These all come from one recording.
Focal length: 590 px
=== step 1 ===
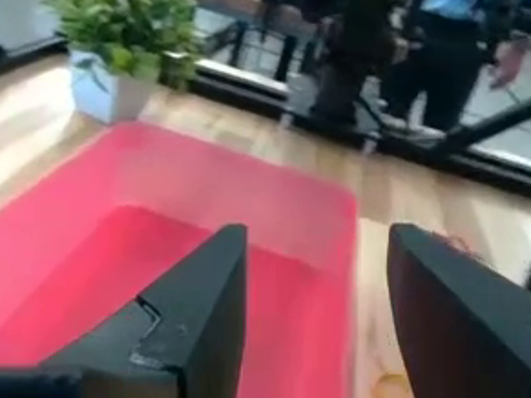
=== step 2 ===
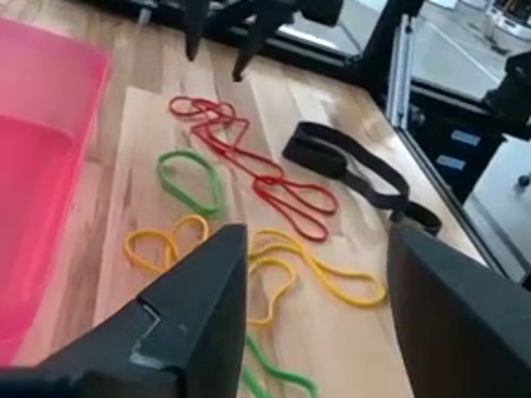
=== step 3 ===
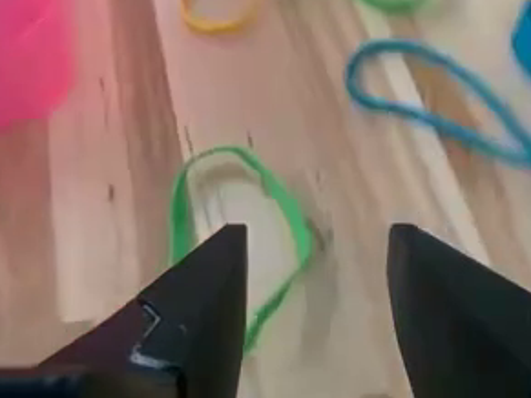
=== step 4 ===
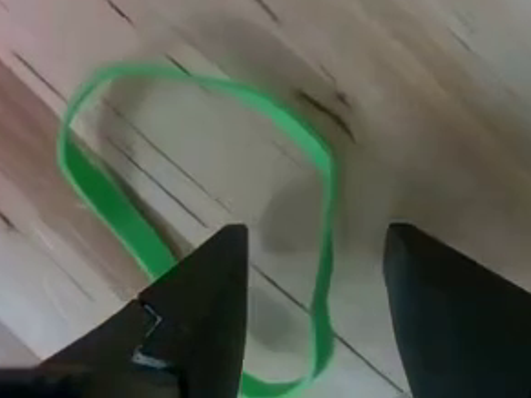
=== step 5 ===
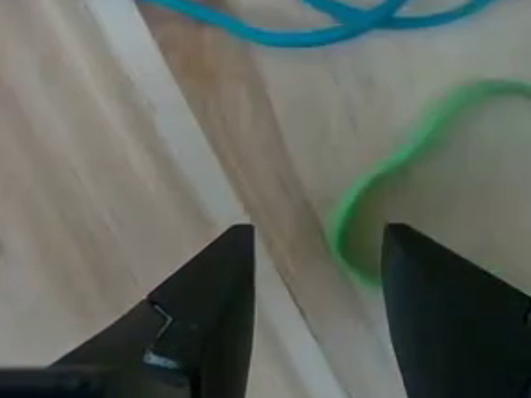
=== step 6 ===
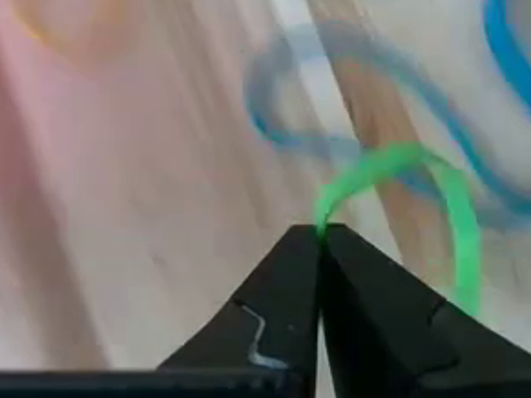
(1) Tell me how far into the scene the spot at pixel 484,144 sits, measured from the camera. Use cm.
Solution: The depth is 15.8 cm.
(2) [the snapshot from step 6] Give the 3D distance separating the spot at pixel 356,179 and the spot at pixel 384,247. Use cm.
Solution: 2.0 cm
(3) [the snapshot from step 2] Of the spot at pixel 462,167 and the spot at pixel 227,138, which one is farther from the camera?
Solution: Looks like the spot at pixel 462,167.
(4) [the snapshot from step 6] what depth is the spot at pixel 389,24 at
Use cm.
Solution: 15.8 cm, roughly.
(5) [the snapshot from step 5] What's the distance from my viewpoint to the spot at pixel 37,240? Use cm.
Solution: 11.9 cm, roughly.
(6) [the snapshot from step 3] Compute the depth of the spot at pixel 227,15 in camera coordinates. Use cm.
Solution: 23.2 cm, roughly.
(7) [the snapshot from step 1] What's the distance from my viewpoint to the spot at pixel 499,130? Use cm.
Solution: 73.3 cm or so.
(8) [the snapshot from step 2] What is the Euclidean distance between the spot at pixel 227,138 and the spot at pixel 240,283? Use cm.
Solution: It's about 44.3 cm.
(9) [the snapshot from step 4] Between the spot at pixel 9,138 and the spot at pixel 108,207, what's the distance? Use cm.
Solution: Approximately 2.5 cm.
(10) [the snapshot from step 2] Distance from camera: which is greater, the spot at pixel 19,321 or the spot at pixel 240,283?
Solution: The spot at pixel 19,321 is deeper.
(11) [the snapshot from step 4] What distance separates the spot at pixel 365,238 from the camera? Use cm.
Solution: Somewhere near 11.2 cm.
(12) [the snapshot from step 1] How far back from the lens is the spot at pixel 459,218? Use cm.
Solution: The camera is 63.3 cm from the spot at pixel 459,218.
